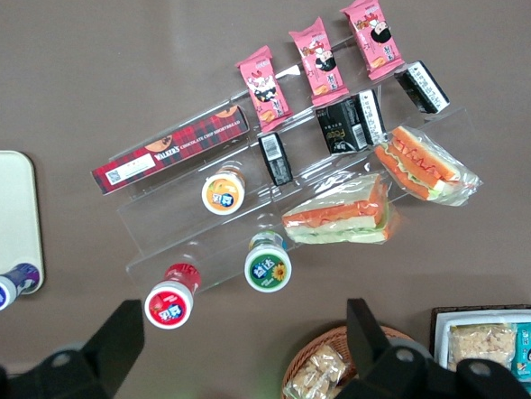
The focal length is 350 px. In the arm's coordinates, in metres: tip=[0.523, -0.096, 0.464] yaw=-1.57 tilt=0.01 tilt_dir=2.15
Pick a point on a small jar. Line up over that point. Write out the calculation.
Small jar: at (269, 265)
Where the gripper would land: (268, 178)
Gap right in the image: about 0.003 m
Gap up in the image: about -0.077 m
Image right, in the arm's axes = (cos(yaw), sin(yaw)) = (cos(-1.57), sin(-1.57)) = (0.001, -1.000)
Image up, in the arm's axes = (-sin(yaw), cos(yaw)) = (1.000, 0.001)
Move = gap right * image right + gap up * image up = 0.003 * (0.001, -1.000) + (-0.077) * (1.000, 0.001) = (-0.077, -0.003) m
Goal = tip + move = (0.523, -0.096) + (-0.077, -0.003) = (0.446, -0.099) m
Length of the move = sqrt((-0.077)^2 + (-0.003)^2) = 0.077 m
Lined up before the move (within 0.02 m)? 0.077 >= 0.02, so no
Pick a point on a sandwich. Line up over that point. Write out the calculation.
Sandwich: at (352, 213)
Where the gripper would land: (268, 178)
Gap right in the image: about 0.099 m
Gap up in the image: about -0.015 m
Image right, in the arm's axes = (cos(yaw), sin(yaw)) = (cos(-1.57), sin(-1.57)) = (0.001, -1.000)
Image up, in the arm's axes = (-sin(yaw), cos(yaw)) = (1.000, 0.001)
Move = gap right * image right + gap up * image up = 0.099 * (0.001, -1.000) + (-0.015) * (1.000, 0.001) = (-0.015, -0.099) m
Goal = tip + move = (0.523, -0.096) + (-0.015, -0.099) = (0.508, -0.195) m
Length of the move = sqrt((-0.015)^2 + (-0.099)^2) = 0.100 m
Lined up before the move (within 0.02 m)? 0.100 >= 0.02, so no
